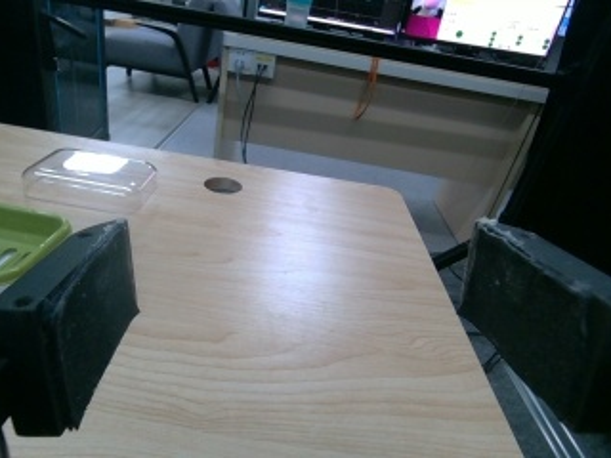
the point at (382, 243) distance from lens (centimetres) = 47.1
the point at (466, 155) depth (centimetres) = 157.7
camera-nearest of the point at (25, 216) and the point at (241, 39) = point at (25, 216)
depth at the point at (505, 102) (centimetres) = 148.0
